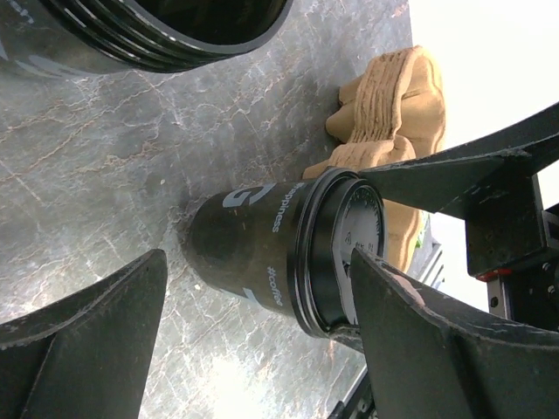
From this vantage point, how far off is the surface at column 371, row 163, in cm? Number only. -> 27
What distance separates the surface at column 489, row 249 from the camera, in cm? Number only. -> 21
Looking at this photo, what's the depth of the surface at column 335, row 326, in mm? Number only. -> 176
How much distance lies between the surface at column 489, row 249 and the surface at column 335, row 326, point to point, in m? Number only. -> 0.10
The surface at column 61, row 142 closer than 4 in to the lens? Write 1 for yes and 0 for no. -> 0
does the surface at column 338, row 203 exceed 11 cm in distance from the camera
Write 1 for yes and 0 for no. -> 1
